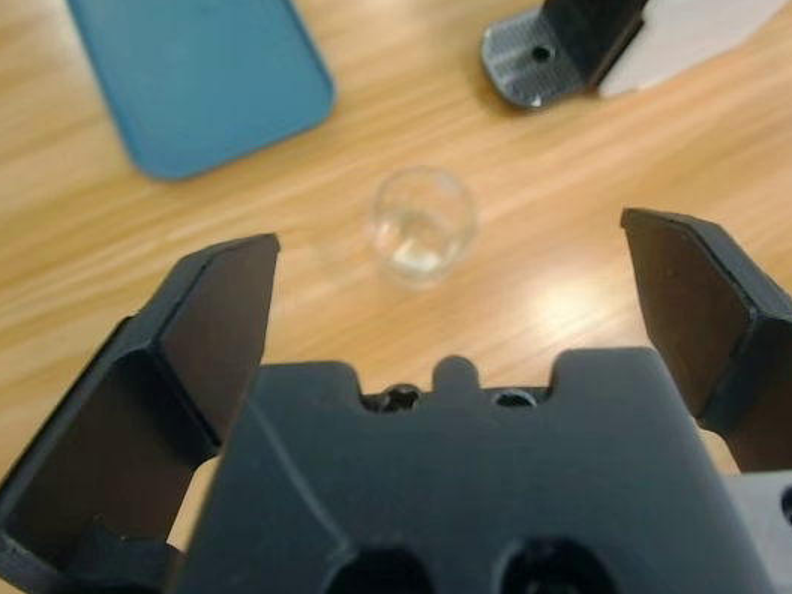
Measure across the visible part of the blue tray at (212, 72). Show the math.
Physical span ~ 16.8 cm
Opposite edges: (98, 77), (288, 0)
Span in pixels = sqrt((288 - 98)**2 + (77 - 0)**2) = 205 px
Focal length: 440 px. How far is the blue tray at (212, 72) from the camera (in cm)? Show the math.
Distance from the camera = focal length * physical span / span in pixels = 440 * 16.8 / 205 = 36.1 cm
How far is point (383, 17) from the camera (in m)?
0.404
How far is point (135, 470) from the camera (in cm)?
7.2
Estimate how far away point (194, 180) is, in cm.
35.3
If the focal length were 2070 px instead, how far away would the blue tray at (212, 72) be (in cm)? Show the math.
Distance from the camera = focal length * physical span / span in pixels = 2070 * 16.8 / 205 = 169.6 cm
